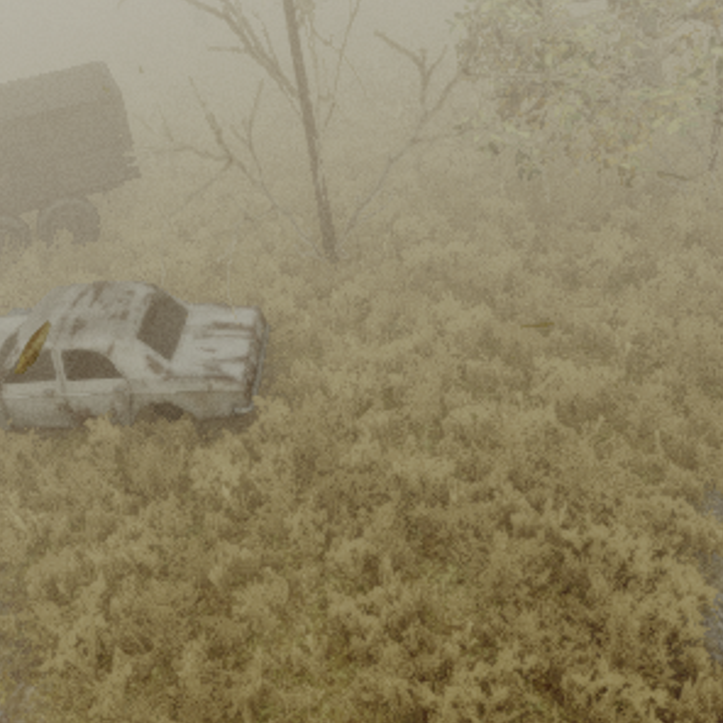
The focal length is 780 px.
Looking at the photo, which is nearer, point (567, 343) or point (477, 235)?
point (567, 343)

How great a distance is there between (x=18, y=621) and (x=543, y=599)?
4516 mm

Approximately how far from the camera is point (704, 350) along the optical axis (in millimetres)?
8977

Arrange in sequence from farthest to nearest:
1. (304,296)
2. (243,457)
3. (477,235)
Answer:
(477,235), (304,296), (243,457)

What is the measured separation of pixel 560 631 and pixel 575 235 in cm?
646

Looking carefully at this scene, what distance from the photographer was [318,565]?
7.34 metres

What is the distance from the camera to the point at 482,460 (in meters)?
8.03

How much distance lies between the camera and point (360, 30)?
22.3 m

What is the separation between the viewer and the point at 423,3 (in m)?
24.1

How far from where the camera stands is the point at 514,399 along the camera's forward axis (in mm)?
8905

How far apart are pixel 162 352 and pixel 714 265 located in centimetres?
699

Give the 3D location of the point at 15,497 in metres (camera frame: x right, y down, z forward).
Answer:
(-3.58, 1.40, 7.80)

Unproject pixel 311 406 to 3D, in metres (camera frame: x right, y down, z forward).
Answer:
(-0.55, 0.43, 8.05)

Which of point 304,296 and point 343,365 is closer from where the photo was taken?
point 343,365

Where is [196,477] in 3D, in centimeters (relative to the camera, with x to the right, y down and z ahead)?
(-170, 115, 795)

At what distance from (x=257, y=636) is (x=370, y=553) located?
3.82 ft

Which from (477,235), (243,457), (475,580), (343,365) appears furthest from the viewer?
(477,235)

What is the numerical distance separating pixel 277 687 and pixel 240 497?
2.01m

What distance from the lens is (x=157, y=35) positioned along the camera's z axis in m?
25.1

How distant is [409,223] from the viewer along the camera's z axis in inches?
455

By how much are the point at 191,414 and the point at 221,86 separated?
12.8 metres

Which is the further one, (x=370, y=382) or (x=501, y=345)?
(x=501, y=345)

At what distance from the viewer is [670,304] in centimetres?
977
